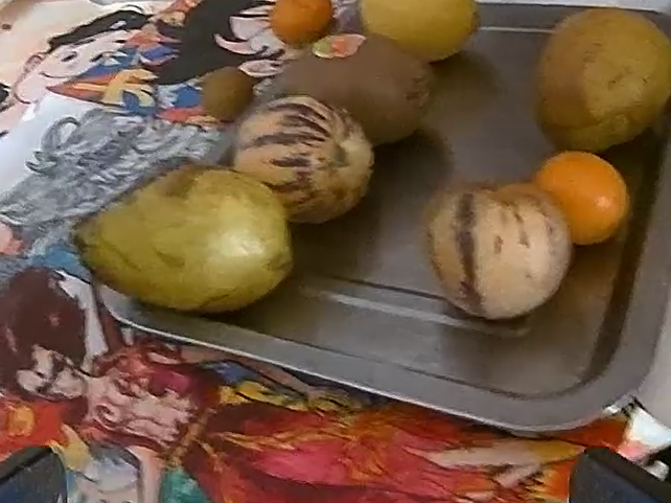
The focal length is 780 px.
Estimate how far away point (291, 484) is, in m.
0.225
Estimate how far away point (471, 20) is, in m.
0.370
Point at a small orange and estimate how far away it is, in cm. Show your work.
Location: (583, 183)
Opposite edges: (559, 153), (615, 233)
Size in pixels = √((615 − 559)² + (233 − 153)²) = 98 px
Physical size ≈ 3.4 cm
Depth = focal length × physical size / size in pixels = 780 × 3.4 / 98 = 27.1 cm
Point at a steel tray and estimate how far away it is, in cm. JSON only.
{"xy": [363, 316], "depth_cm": 27.0}
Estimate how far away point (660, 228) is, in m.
0.250
